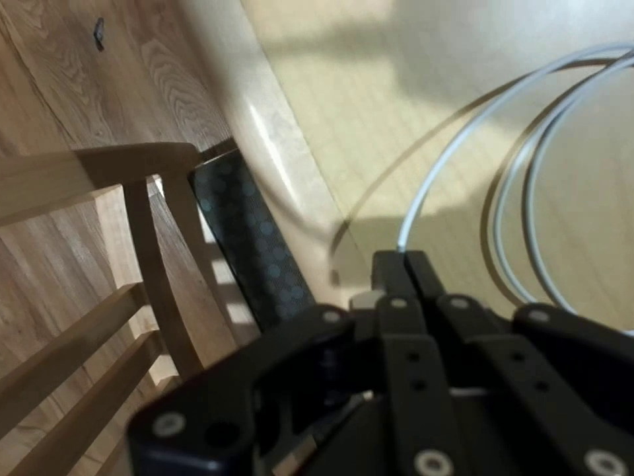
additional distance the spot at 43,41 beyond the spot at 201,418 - 80 centimetres.
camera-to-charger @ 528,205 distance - 21 centimetres.
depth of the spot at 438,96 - 20 centimetres.
